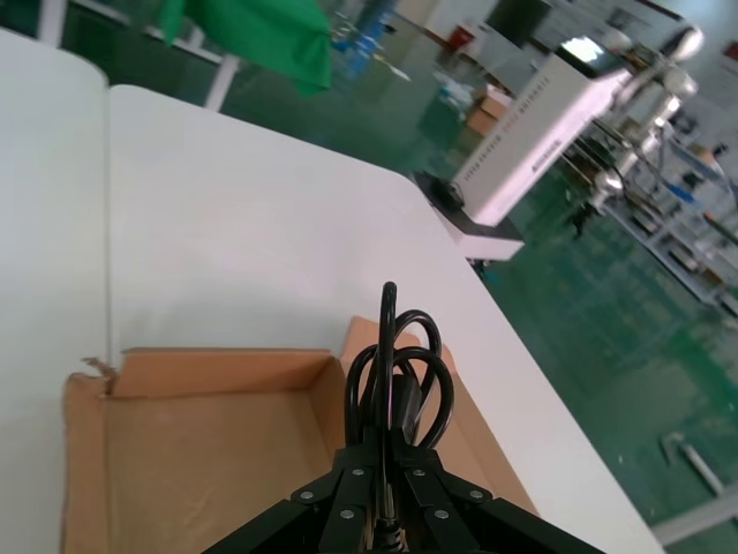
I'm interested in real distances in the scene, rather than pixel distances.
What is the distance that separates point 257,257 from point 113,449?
0.874ft

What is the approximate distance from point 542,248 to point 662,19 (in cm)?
324.7

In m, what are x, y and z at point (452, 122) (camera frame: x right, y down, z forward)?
(0.797, -1.523, 4.395)

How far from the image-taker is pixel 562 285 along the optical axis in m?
3.042

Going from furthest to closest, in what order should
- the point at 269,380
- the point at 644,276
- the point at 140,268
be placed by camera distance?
the point at 644,276 → the point at 140,268 → the point at 269,380

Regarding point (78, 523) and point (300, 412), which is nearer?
point (78, 523)

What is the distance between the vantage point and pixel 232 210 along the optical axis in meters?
0.564

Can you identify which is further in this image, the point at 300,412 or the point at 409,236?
the point at 409,236

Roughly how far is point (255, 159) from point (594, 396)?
213.7 cm

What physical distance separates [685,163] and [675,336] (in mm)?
1888

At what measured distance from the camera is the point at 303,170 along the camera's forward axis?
734 mm

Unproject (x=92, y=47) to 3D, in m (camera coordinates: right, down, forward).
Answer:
(-1.382, -1.149, 2.220)

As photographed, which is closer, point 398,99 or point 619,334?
point 619,334

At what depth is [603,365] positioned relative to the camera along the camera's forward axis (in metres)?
2.498

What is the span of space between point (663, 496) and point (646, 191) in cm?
346.7

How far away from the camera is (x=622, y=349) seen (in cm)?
276.2

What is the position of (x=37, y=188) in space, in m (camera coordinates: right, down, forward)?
(-0.325, -0.088, 0.435)

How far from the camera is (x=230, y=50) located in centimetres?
167.9

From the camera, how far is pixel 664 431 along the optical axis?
90.23 inches

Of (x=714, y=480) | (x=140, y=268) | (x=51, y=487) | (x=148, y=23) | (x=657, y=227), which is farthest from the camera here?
(x=657, y=227)

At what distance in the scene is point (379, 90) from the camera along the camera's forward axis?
158.97 inches

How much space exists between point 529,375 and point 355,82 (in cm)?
374.0

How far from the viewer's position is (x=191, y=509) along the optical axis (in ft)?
0.983
